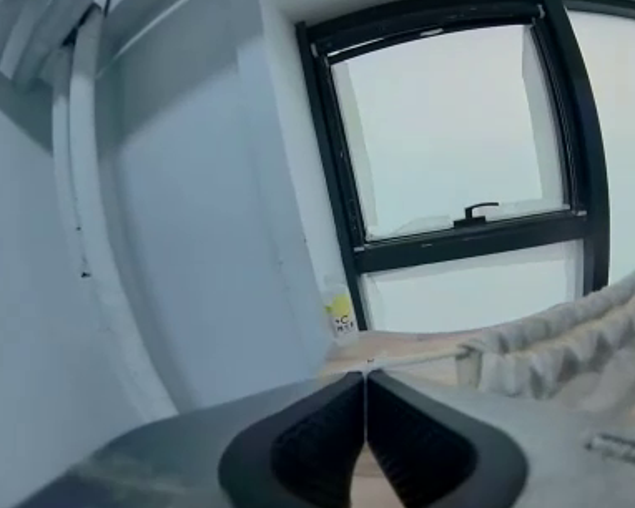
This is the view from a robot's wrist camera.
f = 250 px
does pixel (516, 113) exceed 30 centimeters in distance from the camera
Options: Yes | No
Yes
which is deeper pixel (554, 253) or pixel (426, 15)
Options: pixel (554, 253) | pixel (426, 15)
pixel (554, 253)
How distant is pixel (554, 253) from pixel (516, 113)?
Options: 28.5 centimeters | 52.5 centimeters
52.5 centimeters
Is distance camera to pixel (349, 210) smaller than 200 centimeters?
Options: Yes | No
Yes
